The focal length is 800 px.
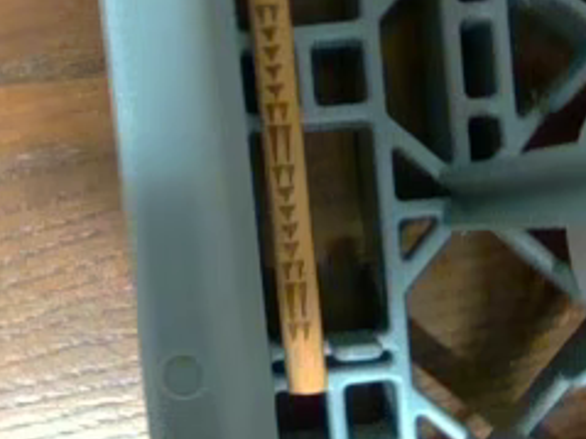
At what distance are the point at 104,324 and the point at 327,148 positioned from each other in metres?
0.061

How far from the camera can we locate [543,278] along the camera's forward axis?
17.9 cm

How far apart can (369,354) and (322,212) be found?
0.033 m

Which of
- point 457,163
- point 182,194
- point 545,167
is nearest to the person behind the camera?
point 182,194

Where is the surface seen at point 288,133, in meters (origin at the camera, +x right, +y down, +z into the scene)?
(-0.001, -0.016, 0.152)

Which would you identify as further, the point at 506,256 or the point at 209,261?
the point at 506,256

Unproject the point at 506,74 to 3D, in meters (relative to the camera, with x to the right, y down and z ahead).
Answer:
(0.041, -0.028, 0.163)

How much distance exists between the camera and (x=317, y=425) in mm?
163

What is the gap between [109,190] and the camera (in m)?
0.169

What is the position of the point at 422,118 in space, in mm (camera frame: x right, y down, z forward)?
(27, -21, 173)

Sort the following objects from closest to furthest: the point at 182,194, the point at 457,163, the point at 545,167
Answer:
the point at 182,194 → the point at 545,167 → the point at 457,163

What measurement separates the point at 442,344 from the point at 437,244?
2.6 cm

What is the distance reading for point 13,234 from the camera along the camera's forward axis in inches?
6.55

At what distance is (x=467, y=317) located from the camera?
0.582 feet

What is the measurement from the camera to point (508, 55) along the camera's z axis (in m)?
0.164

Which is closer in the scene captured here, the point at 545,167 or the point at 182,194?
the point at 182,194

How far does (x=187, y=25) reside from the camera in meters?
0.072

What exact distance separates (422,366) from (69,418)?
0.078 meters

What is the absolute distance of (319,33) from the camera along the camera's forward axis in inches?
6.22

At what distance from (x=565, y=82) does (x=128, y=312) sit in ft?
0.332

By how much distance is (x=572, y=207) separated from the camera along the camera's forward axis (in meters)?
0.127

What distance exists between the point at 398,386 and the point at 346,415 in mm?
12
